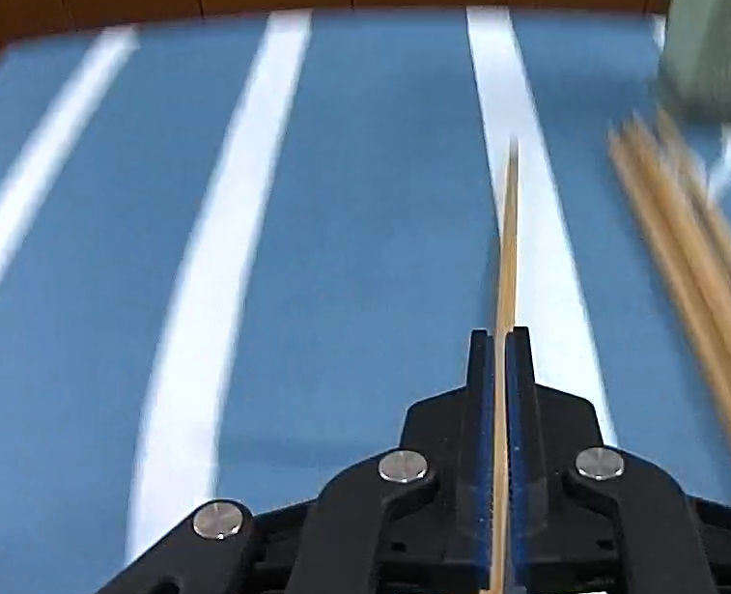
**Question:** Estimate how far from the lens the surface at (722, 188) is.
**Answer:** approximately 25cm

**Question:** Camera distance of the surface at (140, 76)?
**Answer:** approximately 34cm

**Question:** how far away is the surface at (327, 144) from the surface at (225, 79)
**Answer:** approximately 9cm

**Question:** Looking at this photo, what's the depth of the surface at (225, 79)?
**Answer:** approximately 33cm

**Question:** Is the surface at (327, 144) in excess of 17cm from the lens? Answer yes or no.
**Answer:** yes

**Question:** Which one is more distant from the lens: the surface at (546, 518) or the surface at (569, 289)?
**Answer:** the surface at (569, 289)

